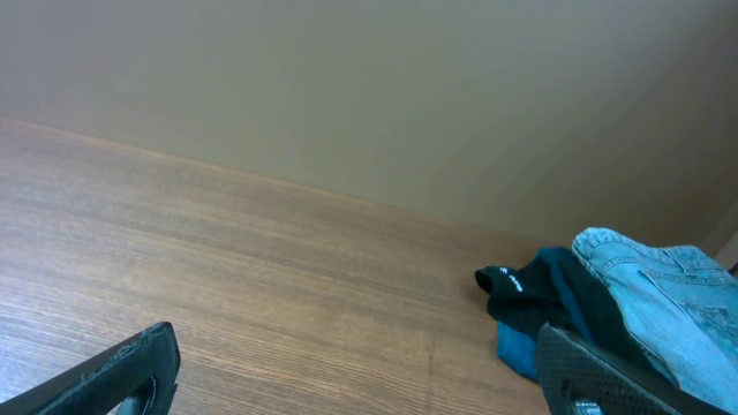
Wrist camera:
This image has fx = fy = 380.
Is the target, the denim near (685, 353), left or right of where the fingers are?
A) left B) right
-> B)
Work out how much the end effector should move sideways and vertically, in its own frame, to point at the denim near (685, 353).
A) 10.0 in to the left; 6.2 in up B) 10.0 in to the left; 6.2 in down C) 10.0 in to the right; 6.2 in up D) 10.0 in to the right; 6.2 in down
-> D)
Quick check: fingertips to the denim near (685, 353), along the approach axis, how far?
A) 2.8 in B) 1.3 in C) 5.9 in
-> C)
